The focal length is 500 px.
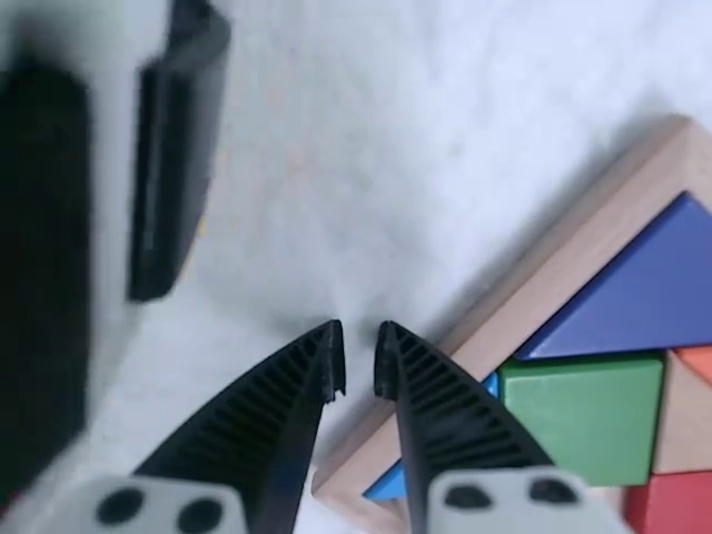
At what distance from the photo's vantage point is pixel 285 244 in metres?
0.116

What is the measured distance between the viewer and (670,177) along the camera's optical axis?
9.9cm

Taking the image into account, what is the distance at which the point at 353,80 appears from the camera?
0.338 feet

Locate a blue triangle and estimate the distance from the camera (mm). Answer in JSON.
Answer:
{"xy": [645, 289], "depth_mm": 105}

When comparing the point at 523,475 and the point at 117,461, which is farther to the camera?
the point at 117,461

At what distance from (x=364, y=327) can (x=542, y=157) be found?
5.7cm

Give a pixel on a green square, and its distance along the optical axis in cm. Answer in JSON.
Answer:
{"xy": [579, 413], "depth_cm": 11.7}

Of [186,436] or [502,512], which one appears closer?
[502,512]

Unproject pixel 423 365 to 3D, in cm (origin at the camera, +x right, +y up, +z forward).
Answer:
(1.2, -2.0, 10.4)

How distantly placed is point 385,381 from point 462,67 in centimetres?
6.9

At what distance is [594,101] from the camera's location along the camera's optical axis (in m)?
0.106

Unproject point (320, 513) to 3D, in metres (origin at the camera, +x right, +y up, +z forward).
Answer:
(-0.013, -0.071, 0.146)

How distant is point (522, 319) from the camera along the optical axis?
0.109 metres

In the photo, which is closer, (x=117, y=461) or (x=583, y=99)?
(x=583, y=99)

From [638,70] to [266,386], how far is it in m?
0.099

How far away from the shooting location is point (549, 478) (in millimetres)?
71

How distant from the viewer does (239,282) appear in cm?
11.9

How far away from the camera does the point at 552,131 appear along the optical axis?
0.353 feet

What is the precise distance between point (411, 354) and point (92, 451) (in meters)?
0.094
